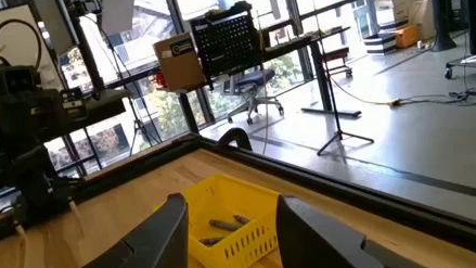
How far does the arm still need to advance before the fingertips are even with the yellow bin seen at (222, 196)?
35.4 cm
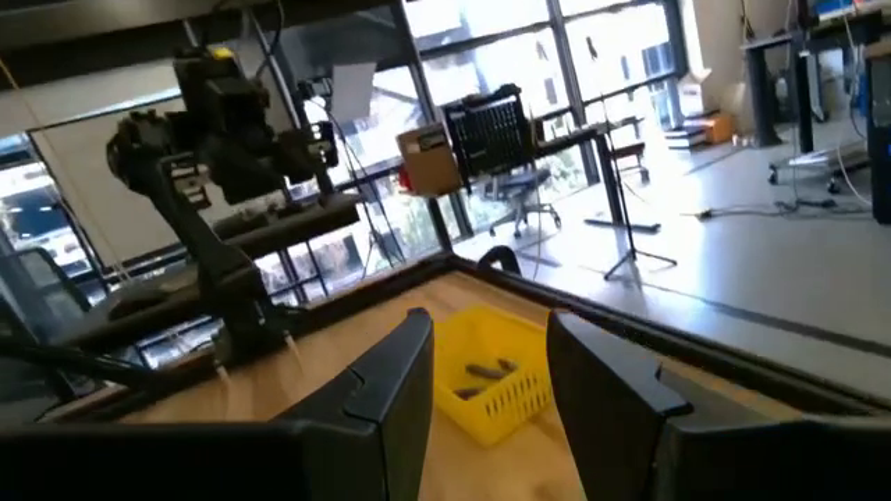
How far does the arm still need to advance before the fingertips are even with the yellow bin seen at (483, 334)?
34.4 cm
